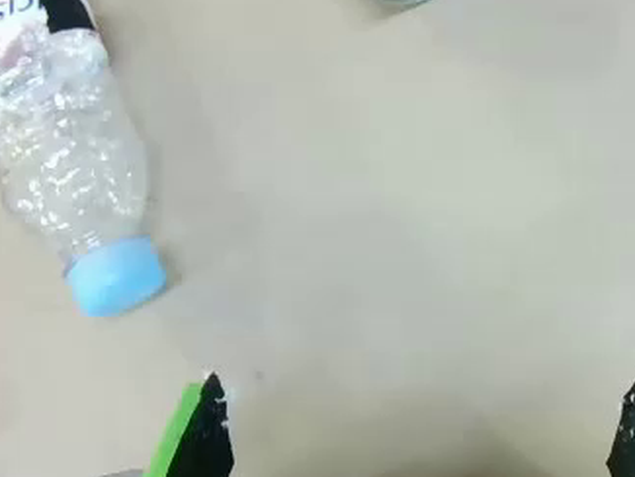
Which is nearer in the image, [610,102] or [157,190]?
[610,102]

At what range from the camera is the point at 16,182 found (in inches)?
9.09

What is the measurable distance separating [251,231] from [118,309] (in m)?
0.055

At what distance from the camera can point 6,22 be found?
230 millimetres

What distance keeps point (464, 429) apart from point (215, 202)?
0.121 meters

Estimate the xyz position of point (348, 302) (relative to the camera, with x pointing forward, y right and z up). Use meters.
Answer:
(0.246, 0.011, -0.022)

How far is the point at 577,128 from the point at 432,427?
4.53 inches

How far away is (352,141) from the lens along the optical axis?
0.822 feet

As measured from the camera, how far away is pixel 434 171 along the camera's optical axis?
0.243 metres

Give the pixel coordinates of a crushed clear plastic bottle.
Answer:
(59, 114)

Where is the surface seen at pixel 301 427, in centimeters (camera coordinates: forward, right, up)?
(24.6, -0.6, -6.7)

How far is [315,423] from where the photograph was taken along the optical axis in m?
0.245

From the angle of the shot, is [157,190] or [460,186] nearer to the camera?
[460,186]

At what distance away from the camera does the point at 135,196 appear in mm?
251

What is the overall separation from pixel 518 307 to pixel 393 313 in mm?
43

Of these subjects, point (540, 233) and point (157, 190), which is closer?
point (540, 233)

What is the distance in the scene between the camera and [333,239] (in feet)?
0.818

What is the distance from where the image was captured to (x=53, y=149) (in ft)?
0.762
